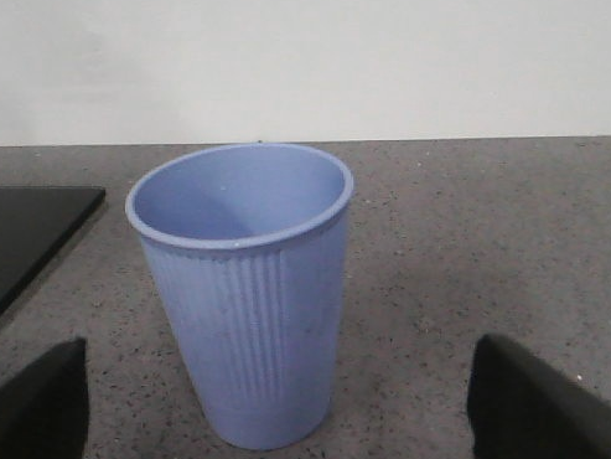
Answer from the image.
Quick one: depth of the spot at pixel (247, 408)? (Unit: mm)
Approx. 232 millimeters
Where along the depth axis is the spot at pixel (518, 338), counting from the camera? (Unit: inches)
Approx. 12 inches
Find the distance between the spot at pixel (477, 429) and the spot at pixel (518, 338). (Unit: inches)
Approx. 8 inches
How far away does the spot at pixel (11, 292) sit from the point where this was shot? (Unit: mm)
Approx. 351 millimeters
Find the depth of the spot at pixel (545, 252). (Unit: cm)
Approx. 36 centimeters
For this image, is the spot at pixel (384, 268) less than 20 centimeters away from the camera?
No
